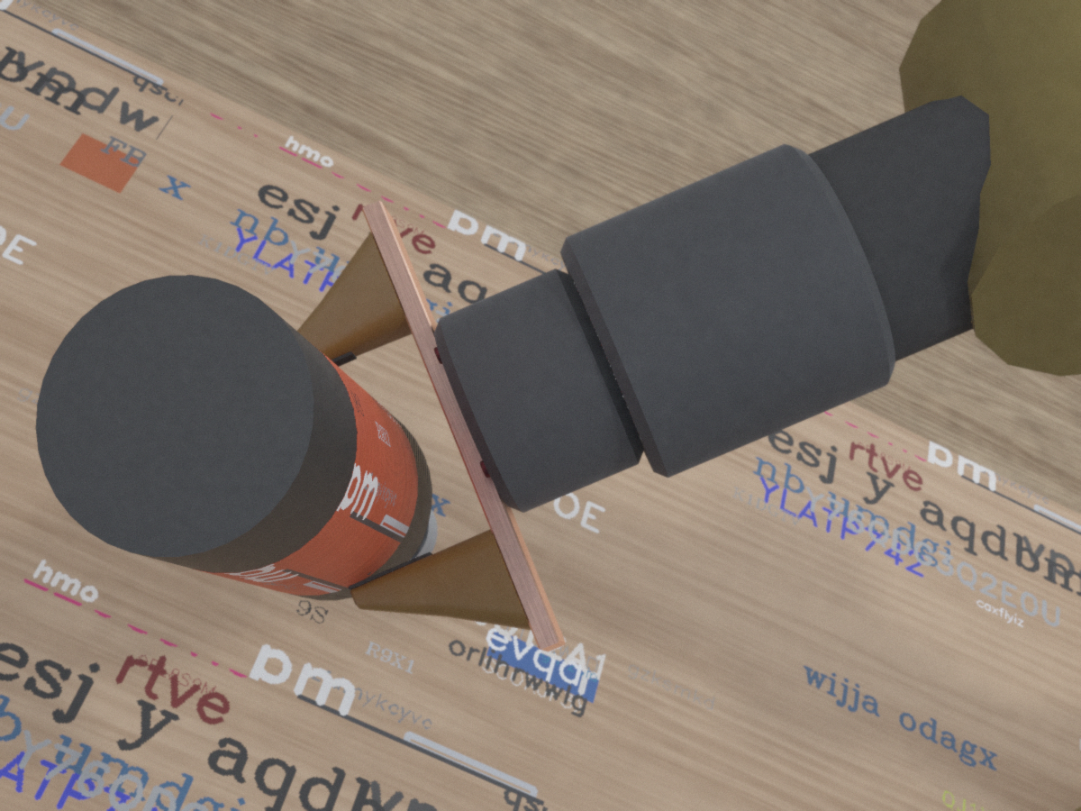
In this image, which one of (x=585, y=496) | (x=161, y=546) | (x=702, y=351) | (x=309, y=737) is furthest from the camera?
(x=585, y=496)

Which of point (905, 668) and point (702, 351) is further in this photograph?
point (905, 668)

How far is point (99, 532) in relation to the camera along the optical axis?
33.3 centimetres

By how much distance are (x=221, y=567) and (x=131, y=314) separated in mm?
59

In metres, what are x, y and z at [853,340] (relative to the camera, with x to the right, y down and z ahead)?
(0.081, -0.017, 0.414)

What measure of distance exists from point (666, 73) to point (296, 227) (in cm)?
176.6

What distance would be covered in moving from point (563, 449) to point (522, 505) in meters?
0.023

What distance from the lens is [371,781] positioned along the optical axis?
2.260 feet

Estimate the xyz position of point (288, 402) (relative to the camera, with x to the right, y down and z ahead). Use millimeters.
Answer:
(-52, -1, 333)

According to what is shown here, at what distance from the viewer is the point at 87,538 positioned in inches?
27.79

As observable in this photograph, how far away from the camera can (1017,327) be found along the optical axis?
427mm

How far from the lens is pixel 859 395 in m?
0.435

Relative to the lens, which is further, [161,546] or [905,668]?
[905,668]

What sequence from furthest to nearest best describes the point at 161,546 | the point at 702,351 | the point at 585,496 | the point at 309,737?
1. the point at 585,496
2. the point at 309,737
3. the point at 702,351
4. the point at 161,546

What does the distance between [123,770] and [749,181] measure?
380mm

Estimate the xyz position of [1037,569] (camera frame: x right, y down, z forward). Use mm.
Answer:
(288, 95, 930)

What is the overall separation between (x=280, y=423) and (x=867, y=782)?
0.538 meters

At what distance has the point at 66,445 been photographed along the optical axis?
33.7cm

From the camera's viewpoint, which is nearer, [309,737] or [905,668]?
[309,737]

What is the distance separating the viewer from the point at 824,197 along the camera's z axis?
16.20 inches

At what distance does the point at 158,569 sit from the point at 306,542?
1.193 ft

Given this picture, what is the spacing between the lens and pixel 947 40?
44.1 cm

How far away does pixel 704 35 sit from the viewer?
8.692ft
